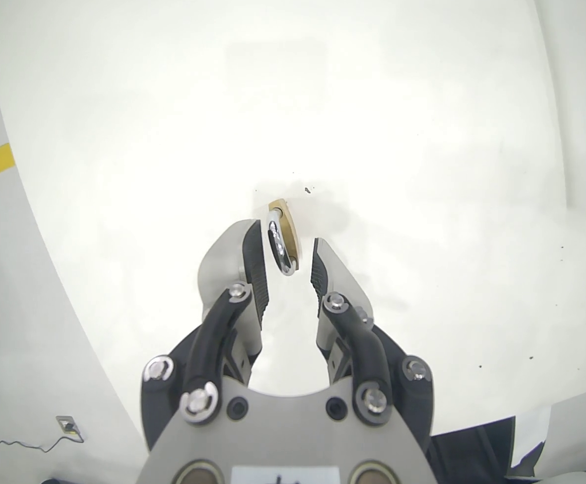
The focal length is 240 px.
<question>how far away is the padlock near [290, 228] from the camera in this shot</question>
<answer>about 146 mm</answer>
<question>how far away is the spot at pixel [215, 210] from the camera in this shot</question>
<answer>about 175 mm</answer>
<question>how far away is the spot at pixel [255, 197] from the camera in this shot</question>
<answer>about 171 mm</answer>
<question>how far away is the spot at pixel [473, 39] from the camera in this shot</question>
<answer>about 141 mm</answer>
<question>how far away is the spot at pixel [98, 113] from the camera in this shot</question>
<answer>about 161 mm</answer>
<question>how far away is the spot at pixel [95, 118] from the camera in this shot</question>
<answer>about 161 mm</answer>
